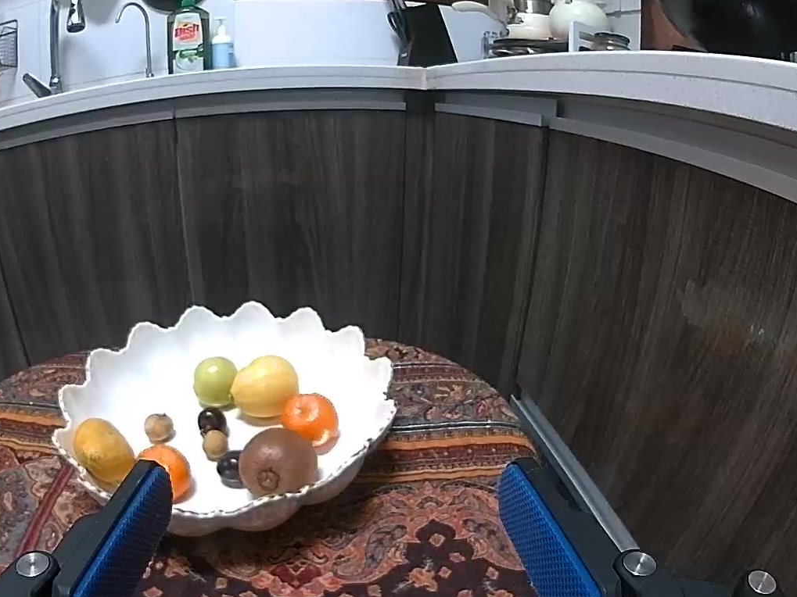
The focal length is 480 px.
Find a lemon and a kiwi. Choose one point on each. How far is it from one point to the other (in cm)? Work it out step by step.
Lemon: pixel (102, 451), depth ≈ 31.1 cm
Kiwi: pixel (277, 462), depth ≈ 32.4 cm
Gap across the image ≈ 12.7 cm
Depth gap = 32.4 − 31.1 = 1.3 cm
Total distance = √(gap across the image² + depth gap²) = √(12.7² + 1.3²) = 12.8 cm
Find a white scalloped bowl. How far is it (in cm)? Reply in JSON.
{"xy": [141, 380], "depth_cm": 45.4}
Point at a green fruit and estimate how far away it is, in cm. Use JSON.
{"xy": [211, 380], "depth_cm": 43.7}
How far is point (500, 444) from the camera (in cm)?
40.9
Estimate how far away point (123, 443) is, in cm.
33.0
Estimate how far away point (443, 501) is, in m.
0.353
